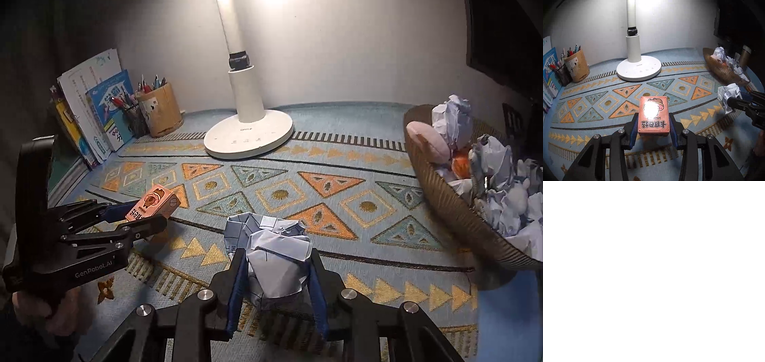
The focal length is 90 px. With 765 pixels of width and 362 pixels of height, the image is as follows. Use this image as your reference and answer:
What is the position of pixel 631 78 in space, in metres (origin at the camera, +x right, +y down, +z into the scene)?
(-0.060, -0.040, 0.234)

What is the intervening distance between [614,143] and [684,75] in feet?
0.89

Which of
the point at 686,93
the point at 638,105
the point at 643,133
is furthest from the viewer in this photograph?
the point at 686,93

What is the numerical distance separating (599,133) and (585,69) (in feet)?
0.92

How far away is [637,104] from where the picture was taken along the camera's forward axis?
19.1cm

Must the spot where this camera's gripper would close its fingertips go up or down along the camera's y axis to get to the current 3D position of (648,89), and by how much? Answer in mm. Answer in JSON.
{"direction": "up", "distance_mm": 45}

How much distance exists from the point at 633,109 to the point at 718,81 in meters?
0.32

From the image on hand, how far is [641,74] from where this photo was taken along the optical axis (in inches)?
9.49

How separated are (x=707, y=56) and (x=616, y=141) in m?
0.34

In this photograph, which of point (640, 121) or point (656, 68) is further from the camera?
point (656, 68)

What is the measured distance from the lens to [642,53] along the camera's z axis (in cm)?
35.4

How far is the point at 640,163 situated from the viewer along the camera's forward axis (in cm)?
10.6

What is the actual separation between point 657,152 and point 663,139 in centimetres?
2.8

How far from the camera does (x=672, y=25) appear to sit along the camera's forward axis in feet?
0.93

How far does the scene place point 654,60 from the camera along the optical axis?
306 mm

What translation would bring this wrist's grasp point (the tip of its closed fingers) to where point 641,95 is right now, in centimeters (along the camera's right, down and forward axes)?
(-3.0, -2.9, 8.0)

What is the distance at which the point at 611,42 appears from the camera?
0.28 metres

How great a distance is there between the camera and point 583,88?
0.23 meters

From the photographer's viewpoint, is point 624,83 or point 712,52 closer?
point 624,83

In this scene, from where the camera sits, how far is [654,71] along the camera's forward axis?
0.832 ft

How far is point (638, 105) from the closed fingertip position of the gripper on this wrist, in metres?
0.07

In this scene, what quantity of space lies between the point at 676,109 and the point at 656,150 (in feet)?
0.32

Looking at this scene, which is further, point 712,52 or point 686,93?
point 712,52

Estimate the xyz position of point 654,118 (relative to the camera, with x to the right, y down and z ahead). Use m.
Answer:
(0.002, 0.033, 0.106)

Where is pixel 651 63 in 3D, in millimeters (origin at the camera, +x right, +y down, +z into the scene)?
(-7, -102, 287)

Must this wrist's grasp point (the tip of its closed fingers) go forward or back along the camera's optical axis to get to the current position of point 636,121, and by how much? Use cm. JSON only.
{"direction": "back", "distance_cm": 2.9}

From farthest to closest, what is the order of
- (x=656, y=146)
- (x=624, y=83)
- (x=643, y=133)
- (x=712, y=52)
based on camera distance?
(x=712, y=52) → (x=624, y=83) → (x=656, y=146) → (x=643, y=133)
